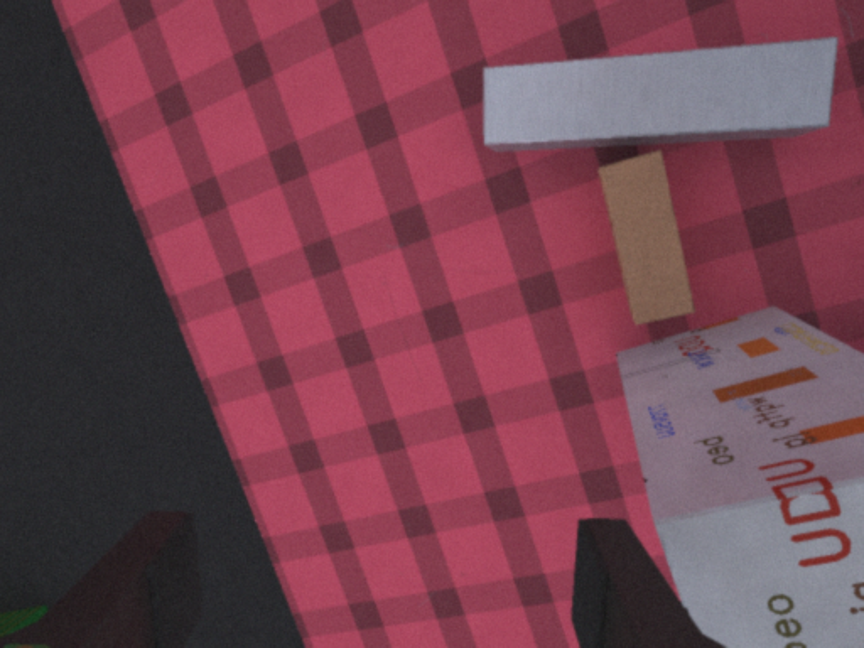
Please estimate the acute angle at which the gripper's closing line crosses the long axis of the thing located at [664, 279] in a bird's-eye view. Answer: ~74 degrees
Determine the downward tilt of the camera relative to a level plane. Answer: ~72 degrees
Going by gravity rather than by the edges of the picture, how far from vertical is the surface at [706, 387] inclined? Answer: ~0 degrees
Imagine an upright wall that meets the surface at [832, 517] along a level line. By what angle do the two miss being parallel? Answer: ~90 degrees
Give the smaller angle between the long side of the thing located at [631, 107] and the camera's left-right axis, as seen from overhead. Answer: ~2 degrees
